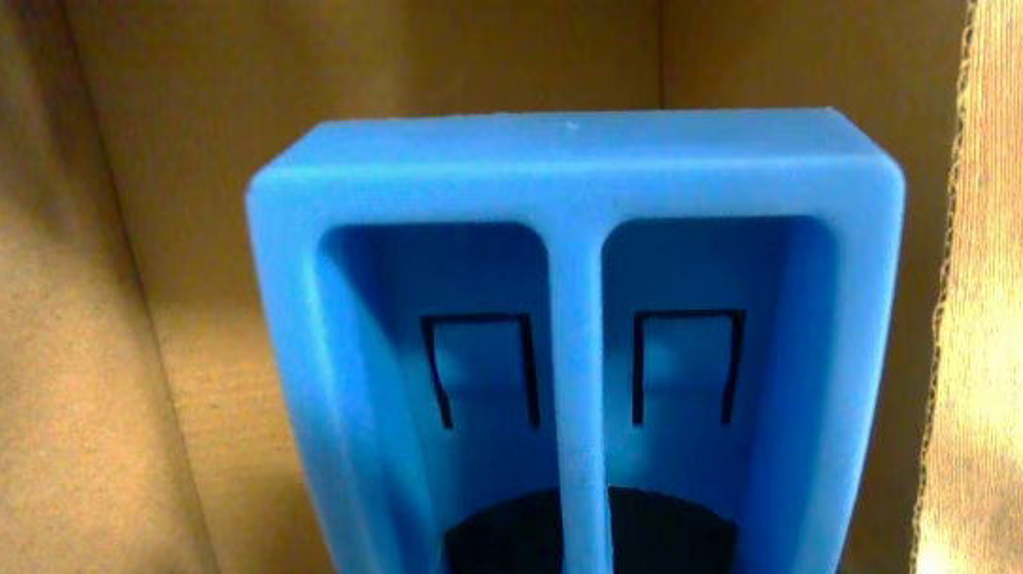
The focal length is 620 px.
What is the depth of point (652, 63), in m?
0.155
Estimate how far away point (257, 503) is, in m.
0.164
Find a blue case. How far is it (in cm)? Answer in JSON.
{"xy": [578, 291], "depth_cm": 5.2}
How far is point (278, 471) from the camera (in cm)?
16.3
